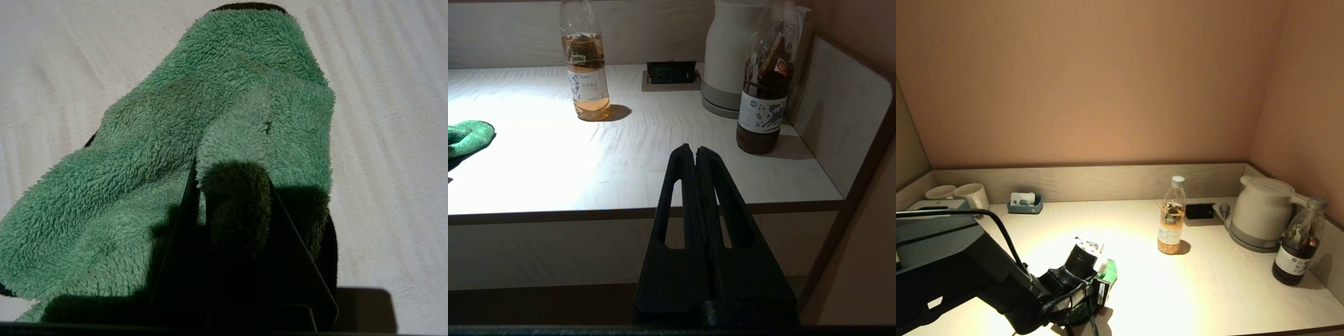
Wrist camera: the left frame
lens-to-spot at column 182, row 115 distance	0.12 meters.
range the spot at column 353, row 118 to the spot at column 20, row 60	0.15 meters.
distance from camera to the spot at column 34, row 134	0.13 meters.
